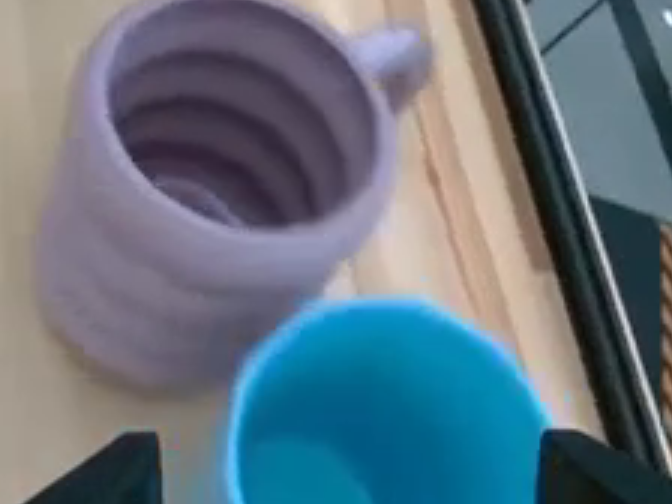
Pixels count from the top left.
In camera coordinates, the spot at pixel (85, 382) has a depth of 0.305 metres.
The spot at pixel (85, 382) lies at a distance from the spot at pixel (295, 454) of about 0.071 metres.
The spot at pixel (175, 31) lies at roughly 0.257 metres from the camera.
The camera sees the spot at pixel (670, 175) at a depth of 1.917 metres.
